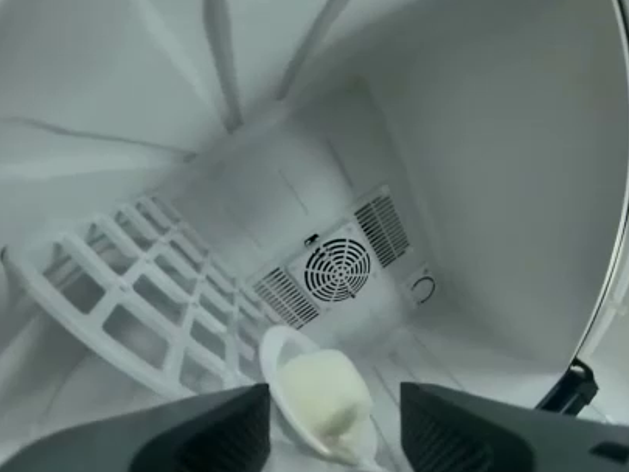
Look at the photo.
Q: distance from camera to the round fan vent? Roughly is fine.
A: roughly 27 cm
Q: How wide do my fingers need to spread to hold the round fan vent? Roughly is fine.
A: roughly 8 cm
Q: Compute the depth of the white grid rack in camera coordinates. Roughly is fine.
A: roughly 8 cm
